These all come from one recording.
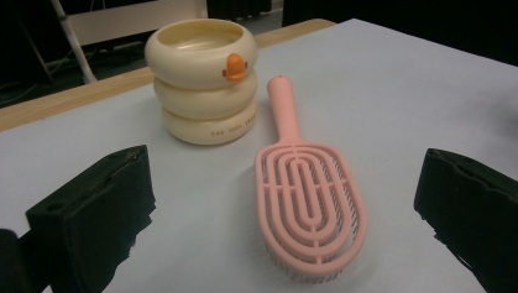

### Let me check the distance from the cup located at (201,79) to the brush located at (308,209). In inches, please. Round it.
5 inches

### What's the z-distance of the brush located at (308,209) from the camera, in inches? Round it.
7 inches

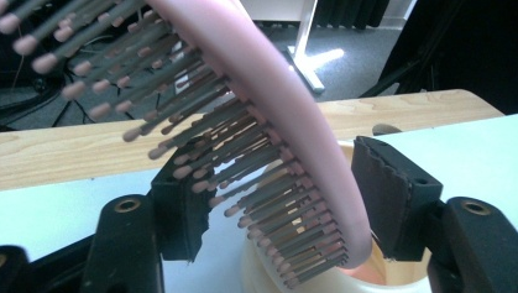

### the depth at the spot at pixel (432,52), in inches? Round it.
48 inches

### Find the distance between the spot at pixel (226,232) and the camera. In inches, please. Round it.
8 inches

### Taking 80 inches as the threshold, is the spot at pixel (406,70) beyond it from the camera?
No

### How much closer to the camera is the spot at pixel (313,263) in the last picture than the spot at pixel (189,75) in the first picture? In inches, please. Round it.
6 inches

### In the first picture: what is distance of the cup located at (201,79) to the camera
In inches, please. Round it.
9 inches

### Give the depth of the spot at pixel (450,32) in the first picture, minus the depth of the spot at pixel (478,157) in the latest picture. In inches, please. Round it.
27 inches

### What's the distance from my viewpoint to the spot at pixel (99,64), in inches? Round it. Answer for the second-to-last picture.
68 inches

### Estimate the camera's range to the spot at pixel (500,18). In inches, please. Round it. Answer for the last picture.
40 inches

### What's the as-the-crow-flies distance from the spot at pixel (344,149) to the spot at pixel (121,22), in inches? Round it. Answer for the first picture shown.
63 inches

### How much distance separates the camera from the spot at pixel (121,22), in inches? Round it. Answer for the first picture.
57 inches

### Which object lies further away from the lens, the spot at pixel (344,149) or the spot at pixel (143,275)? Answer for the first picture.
The spot at pixel (344,149)

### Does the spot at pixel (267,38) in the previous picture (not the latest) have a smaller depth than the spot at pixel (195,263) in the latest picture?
No

